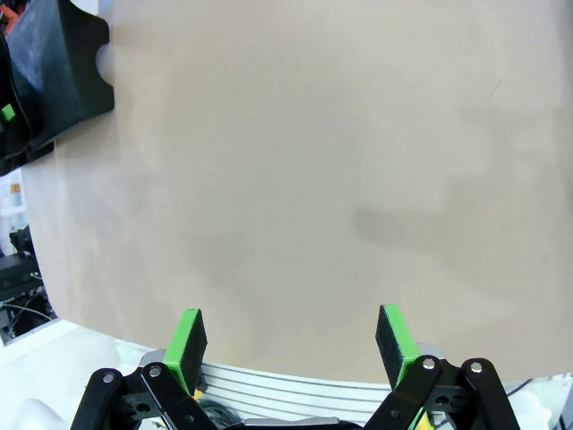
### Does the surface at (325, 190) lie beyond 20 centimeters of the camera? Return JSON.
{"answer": true}

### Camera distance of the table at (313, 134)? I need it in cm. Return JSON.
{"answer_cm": 31.8}

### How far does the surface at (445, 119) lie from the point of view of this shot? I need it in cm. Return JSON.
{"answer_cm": 26.4}

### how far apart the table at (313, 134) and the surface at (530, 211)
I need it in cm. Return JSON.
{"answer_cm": 23.0}

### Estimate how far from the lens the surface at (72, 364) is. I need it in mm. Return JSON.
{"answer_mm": 1304}

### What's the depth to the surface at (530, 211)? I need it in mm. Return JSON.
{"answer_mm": 246}

